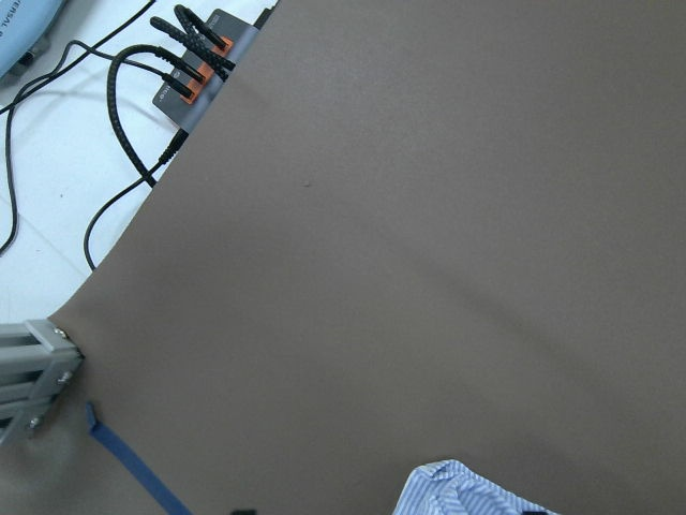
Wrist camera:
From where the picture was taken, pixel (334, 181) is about 27 centimeters away.
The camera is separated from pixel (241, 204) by 28 centimeters.
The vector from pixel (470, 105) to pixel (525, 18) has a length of 5 centimeters.
